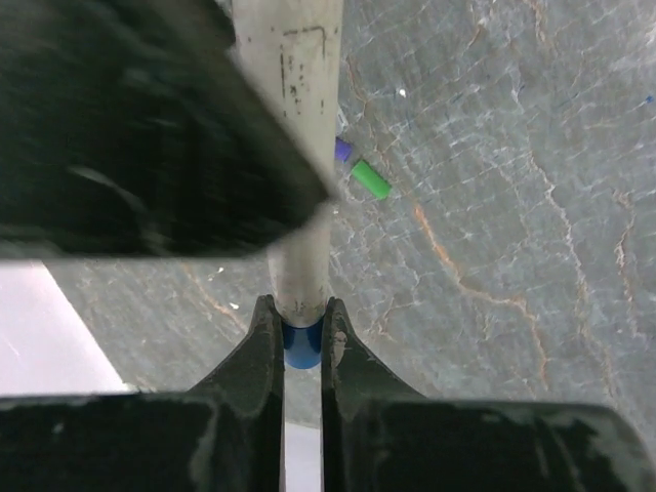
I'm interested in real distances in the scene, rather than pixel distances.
| distance between the point at <459, 333> and the point at <397, 78> | 20.8 cm |
| the point at <397, 78> depth estimate | 27.4 cm |
| d_depth(the point at <459, 333>, the point at <516, 32>) | 12.9 cm |
| closest to lens, the point at <329, 116> or the point at <425, 457> | The point at <425, 457> |
